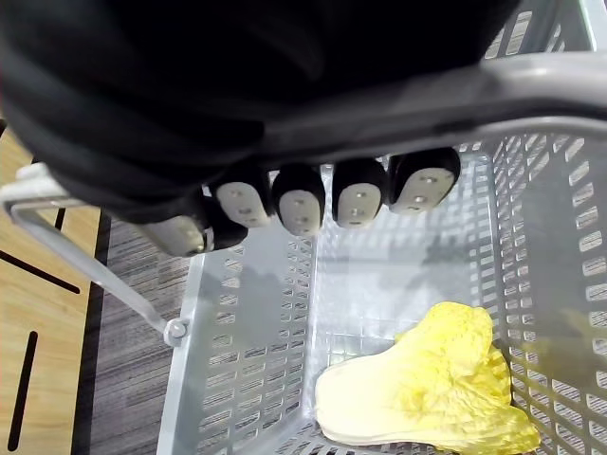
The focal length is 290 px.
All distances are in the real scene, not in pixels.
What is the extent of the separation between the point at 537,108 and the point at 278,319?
24.9 centimetres

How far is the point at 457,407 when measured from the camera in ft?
0.789

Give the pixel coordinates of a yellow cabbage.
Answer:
(417, 397)

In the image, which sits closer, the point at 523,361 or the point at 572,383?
the point at 572,383

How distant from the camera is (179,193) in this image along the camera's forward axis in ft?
0.224

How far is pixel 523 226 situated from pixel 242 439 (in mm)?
274

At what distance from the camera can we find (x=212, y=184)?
73 mm

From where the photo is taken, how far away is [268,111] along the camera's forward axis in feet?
0.193

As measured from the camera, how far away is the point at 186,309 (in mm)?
189

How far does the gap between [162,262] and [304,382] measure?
1.917 feet

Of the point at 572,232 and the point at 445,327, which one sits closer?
the point at 572,232

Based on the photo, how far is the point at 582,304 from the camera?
14.7cm

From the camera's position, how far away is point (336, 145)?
0.218ft

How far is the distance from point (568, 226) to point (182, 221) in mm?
196

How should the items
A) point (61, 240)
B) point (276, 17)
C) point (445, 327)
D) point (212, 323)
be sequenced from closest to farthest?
point (276, 17) < point (61, 240) < point (212, 323) < point (445, 327)

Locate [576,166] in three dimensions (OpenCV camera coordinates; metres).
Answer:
(0.144, -0.036, 0.148)

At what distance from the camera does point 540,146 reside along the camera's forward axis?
0.188 metres

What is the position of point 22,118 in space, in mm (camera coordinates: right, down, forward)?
(-50, -22, 52)
